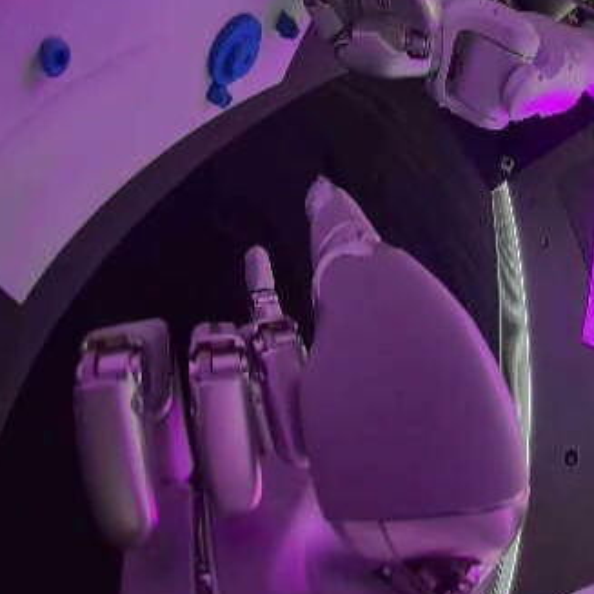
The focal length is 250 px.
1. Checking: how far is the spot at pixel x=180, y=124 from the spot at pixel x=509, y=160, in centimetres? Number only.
261.0
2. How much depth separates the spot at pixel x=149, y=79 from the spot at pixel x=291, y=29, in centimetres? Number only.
7.2
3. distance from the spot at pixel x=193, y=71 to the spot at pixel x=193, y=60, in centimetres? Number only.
1.1
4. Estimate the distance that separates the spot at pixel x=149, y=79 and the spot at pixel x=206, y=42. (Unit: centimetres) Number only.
5.6
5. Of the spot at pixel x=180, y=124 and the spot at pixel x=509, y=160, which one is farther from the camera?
spot at pixel x=509, y=160
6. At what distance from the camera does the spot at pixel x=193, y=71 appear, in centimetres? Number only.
17.4
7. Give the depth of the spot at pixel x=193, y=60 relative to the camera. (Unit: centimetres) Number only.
16.3
